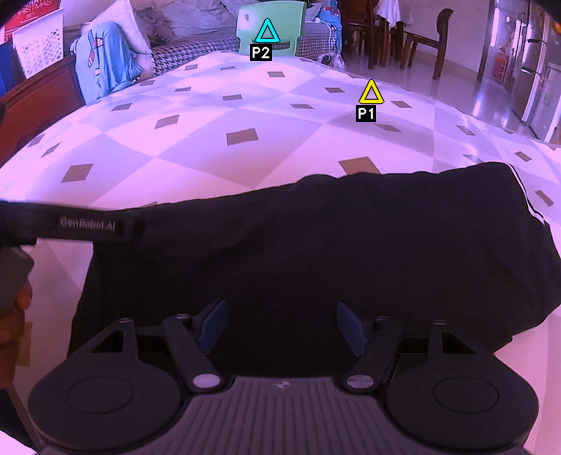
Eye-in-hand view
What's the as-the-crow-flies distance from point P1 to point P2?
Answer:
48.7 cm
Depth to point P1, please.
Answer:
57.3 cm
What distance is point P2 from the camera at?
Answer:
70.9 cm
